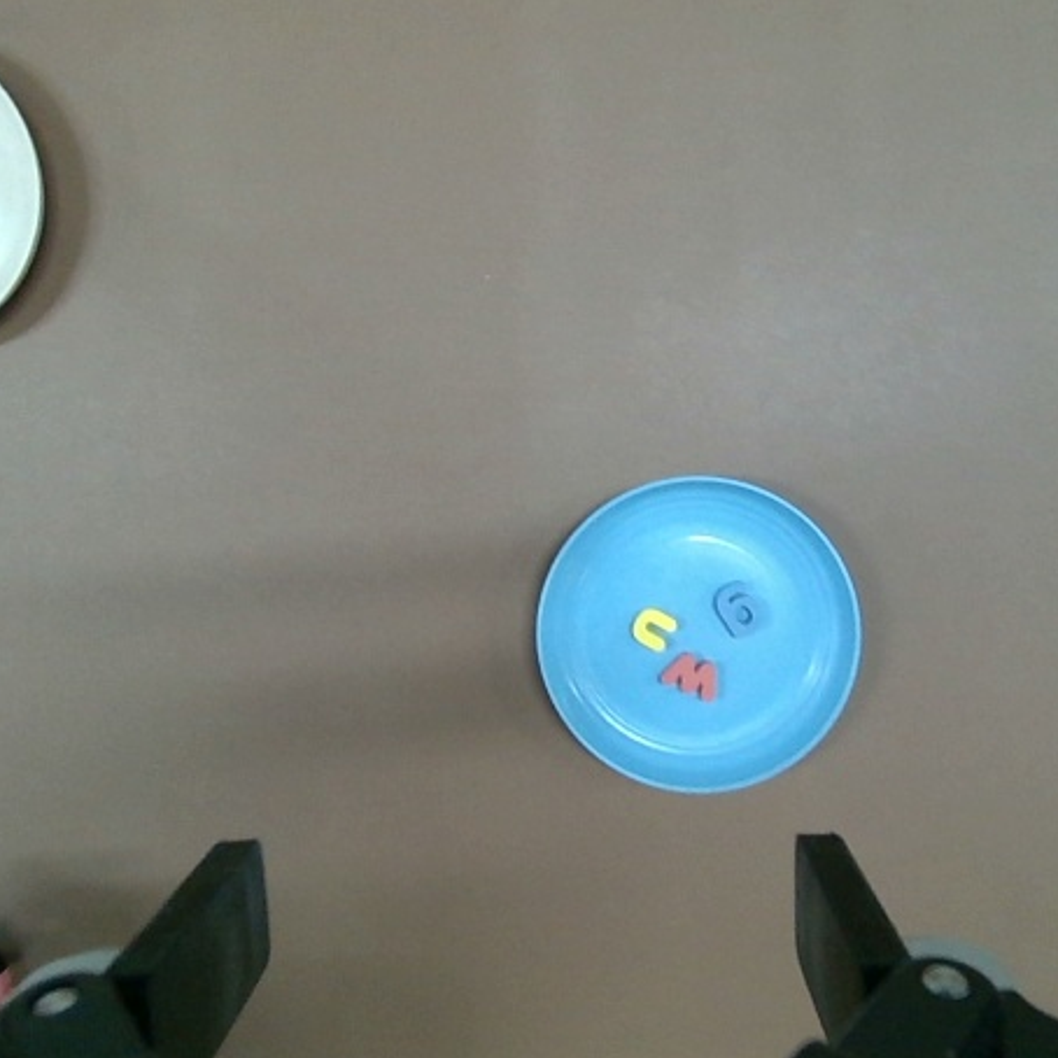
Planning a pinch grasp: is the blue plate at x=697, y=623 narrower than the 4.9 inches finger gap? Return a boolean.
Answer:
False
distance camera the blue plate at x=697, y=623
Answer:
Roughly 22.4 inches
